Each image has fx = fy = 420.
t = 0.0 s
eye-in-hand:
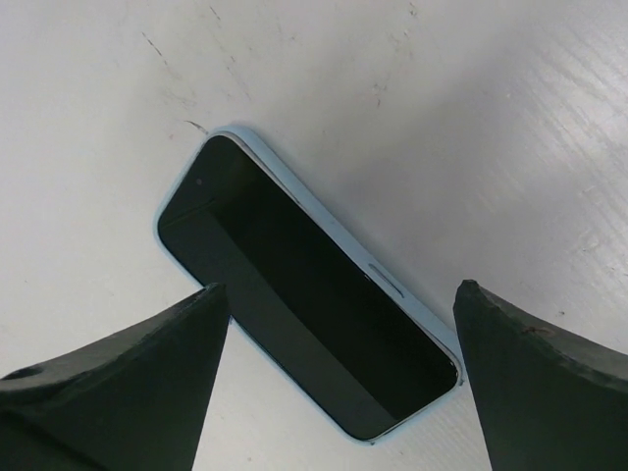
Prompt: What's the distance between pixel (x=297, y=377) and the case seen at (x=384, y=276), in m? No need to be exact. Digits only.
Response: 0.07

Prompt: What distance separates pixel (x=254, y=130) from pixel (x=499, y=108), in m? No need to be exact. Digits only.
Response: 0.11

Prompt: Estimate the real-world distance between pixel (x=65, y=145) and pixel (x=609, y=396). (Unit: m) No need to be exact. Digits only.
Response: 0.27

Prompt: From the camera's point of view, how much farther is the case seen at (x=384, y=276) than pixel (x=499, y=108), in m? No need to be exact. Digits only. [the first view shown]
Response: 0.03

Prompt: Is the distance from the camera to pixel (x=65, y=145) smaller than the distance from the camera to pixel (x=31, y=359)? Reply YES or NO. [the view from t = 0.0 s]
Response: YES

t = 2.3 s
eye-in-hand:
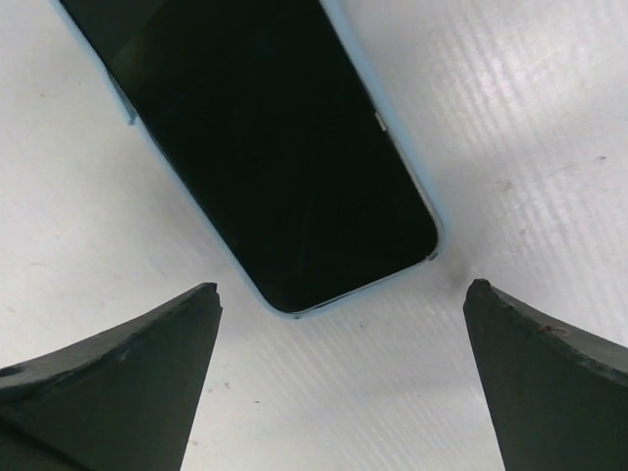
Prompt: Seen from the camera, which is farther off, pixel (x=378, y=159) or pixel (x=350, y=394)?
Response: pixel (x=350, y=394)

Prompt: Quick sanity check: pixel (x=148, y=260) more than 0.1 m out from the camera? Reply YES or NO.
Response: YES

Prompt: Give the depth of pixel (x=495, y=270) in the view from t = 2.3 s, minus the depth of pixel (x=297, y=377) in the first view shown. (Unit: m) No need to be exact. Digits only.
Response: -0.06

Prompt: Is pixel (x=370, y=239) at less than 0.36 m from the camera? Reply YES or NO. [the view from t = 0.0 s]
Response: YES

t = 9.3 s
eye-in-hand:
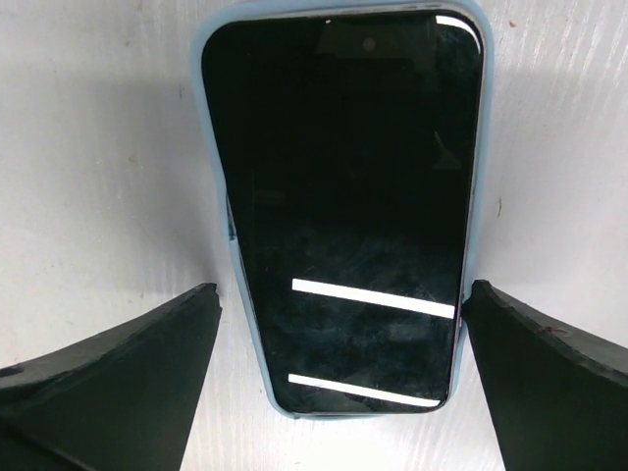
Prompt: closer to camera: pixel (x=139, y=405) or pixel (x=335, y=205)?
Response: pixel (x=139, y=405)

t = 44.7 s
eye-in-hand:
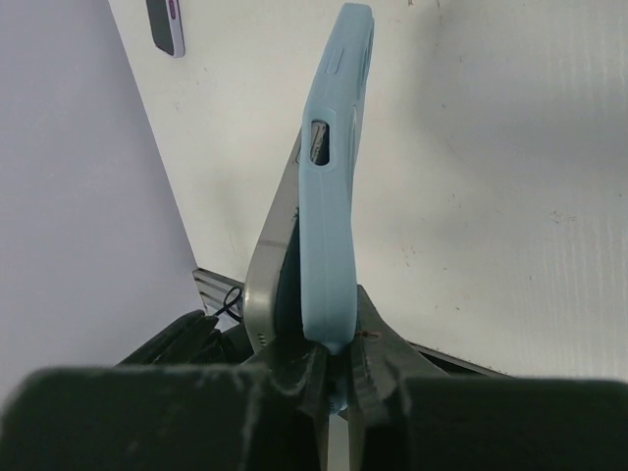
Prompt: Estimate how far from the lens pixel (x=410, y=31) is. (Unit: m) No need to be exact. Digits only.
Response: 0.24

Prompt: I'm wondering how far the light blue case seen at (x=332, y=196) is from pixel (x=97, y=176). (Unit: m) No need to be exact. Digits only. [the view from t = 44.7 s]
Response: 0.72

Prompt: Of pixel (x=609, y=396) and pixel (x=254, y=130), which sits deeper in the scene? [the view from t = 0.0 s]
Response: pixel (x=254, y=130)

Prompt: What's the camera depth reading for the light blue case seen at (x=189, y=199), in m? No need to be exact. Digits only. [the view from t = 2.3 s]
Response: 0.17

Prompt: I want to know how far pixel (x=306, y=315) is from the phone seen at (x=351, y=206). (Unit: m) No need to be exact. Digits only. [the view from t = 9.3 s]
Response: 0.04

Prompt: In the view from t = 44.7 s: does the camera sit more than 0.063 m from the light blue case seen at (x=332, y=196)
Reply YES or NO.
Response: YES

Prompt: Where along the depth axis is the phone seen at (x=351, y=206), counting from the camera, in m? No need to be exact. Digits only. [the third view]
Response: 0.13

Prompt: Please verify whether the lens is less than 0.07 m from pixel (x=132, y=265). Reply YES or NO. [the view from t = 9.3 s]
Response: NO

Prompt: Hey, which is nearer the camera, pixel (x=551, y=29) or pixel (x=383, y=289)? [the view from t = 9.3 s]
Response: pixel (x=551, y=29)

